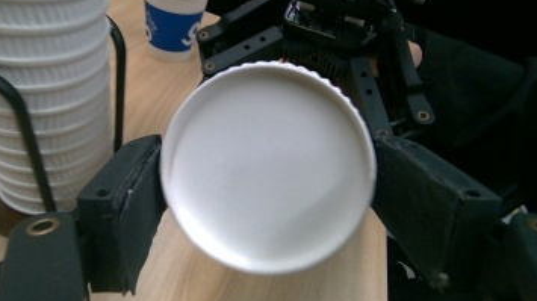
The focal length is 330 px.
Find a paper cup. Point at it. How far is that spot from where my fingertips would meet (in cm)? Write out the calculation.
Where the fingertips would meet: pixel (261, 159), depth ~ 11.4 cm
Paper cup: pixel (266, 167), depth ~ 8.6 cm
Forward = object depth - fingertip depth = 8.6 - 11.4 = -2.8 cm
Right of the fingertips ~ -0.1 cm
Down from the fingertips ~ 0.0 cm
Straight-line distance = sqrt(forward**2 + right**2 + down**2) = sqrt((-2.8)**2 + (-0.1)**2 + 0.0**2) = 2.8 cm
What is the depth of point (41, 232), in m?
0.06
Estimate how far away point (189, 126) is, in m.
0.09
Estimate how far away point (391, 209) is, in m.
0.09
